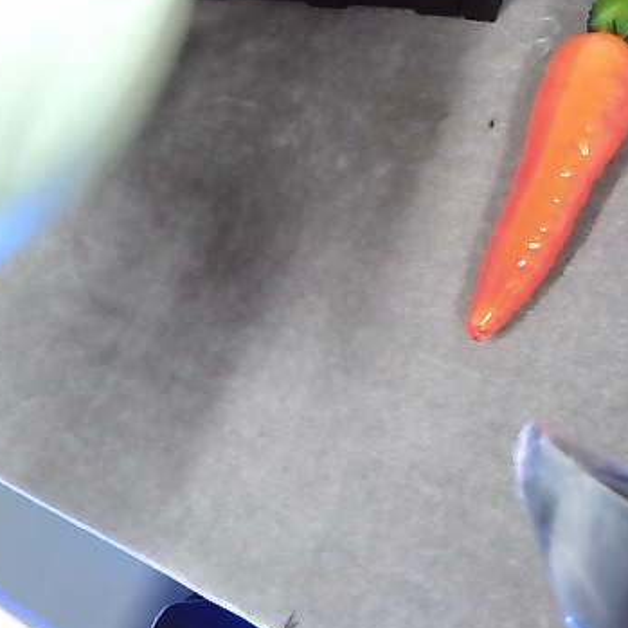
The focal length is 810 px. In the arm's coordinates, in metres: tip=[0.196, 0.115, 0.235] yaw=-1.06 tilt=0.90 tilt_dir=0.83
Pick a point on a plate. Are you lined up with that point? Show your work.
Plate: at (35, 60)
Where the gripper would land if lowered vertically: (451, 600)
Error right in the image: about -0.138 m
Error up in the image: about 0.212 m
Image right, in the arm's axes = (cos(yaw), sin(yaw)) = (cos(-1.06), sin(-1.06)) = (0.489, -0.872)
Image up, in the arm's axes = (-sin(yaw), cos(yaw)) = (0.872, 0.489)
Move = error right * image right + error up * image up = -0.138 * (0.489, -0.872) + 0.212 * (0.872, 0.489) = (0.117, 0.224) m
Goal = tip + move = (0.196, 0.115) + (0.117, 0.224) = (0.313, 0.339) m
Distance to move = sqrt(0.117^2 + 0.224^2) = 0.253 m
Lined up (within 0.02 m)? 0.253 >= 0.02, so no
